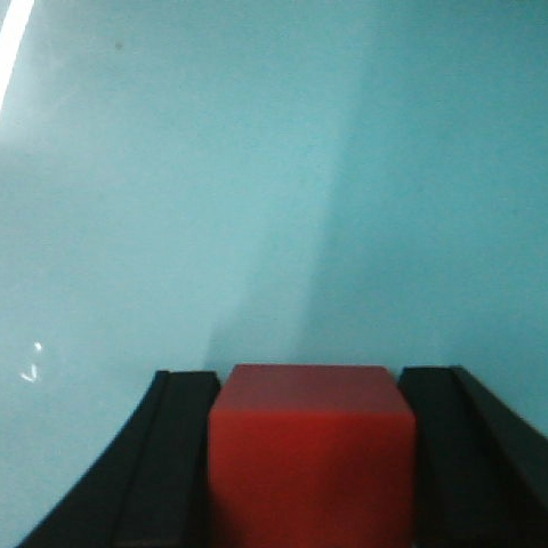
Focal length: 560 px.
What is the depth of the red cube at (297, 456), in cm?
9.0
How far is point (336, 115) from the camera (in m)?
0.141
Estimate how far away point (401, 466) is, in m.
0.093
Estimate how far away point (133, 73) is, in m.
0.140
